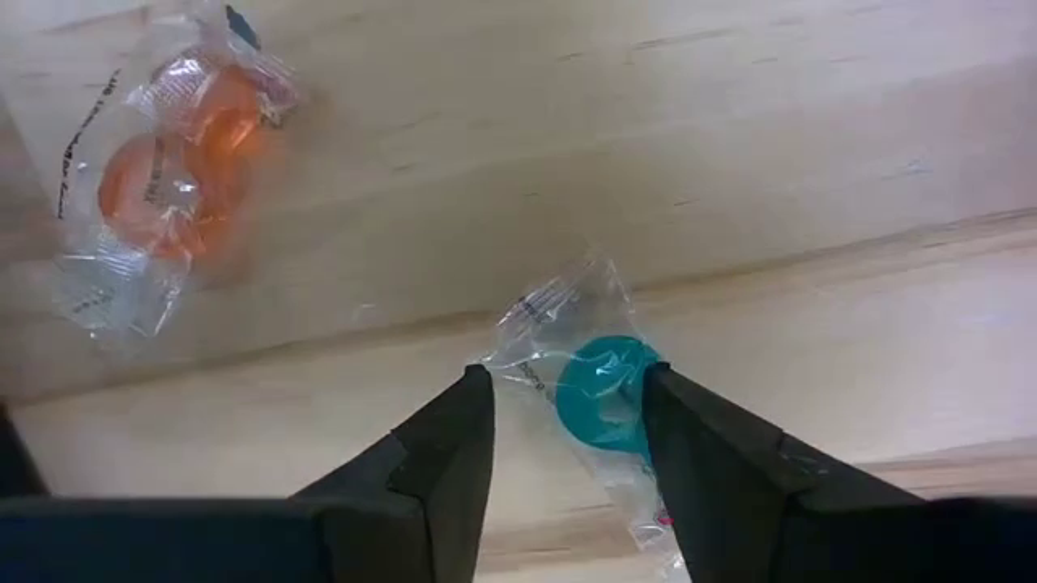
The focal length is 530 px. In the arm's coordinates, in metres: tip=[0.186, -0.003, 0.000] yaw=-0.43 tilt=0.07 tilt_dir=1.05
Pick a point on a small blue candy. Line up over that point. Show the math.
Small blue candy: at (603, 397)
Spot straight below the gripper: (571, 386)
Gap right in the image ~ 0.007 m
Gap up in the image ~ -0.002 m
Image right, in the arm's axes = (cos(yaw), sin(yaw)) = (cos(-0.43), sin(-0.43)) = (0.909, -0.417)
Image up, in the arm's axes = (-sin(yaw), cos(yaw)) = (0.417, 0.909)
Move = gap right * image right + gap up * image up = 0.007 * (0.909, -0.417) + (-0.002) * (0.417, 0.909) = (0.006, -0.005) m
Target = tip + move = (0.186, -0.003) + (0.006, -0.005) = (0.192, -0.008) m
Distance to move = sqrt(0.006**2 + (-0.005)**2) = 0.008 m
Already lined up (within 0.02 m)? 0.008 < 0.02, so yes
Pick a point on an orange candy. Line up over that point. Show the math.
Orange candy: at (162, 178)
Spot straight below the gripper: (571, 386)
Gap right in the image ~ -0.087 m
Gap up in the image ~ 0.043 m
Image right, in the arm's axes = (cos(yaw), sin(yaw)) = (cos(-0.43), sin(-0.43)) = (0.909, -0.417)
Image up, in the arm's axes = (-sin(yaw), cos(yaw)) = (0.417, 0.909)
Move = gap right * image right + gap up * image up = -0.087 * (0.909, -0.417) + 0.043 * (0.417, 0.909) = (-0.061, 0.075) m
Target = tip + move = (0.186, -0.003) + (-0.061, 0.075) = (0.125, 0.072) m
Distance to move = sqrt((-0.061)**2 + 0.075**2) = 0.097 m
Already lined up (within 0.02 m)? 0.097 >= 0.02, so no
